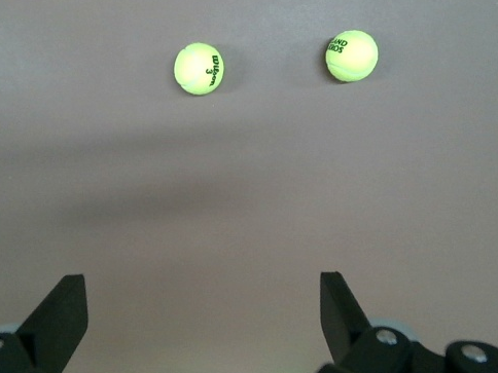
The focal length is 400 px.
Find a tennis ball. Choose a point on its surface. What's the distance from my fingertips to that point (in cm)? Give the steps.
Where the fingertips would meet: at (203, 279), depth ≈ 16.4 cm
Tennis ball: at (352, 53), depth ≈ 51.0 cm
Ahead = object depth − fingertip depth = 51.0 − 16.4 = 34.6 cm
Right of the fingertips ≈ 16.8 cm
Down from the fingertips ≈ -16.4 cm
Distance = √(ahead² + right² + down²) = √(34.6² + 16.8² + (-16.4)²) = 41.8 cm
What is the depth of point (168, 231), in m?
0.616
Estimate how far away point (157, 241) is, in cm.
62.0
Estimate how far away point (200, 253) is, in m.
0.621
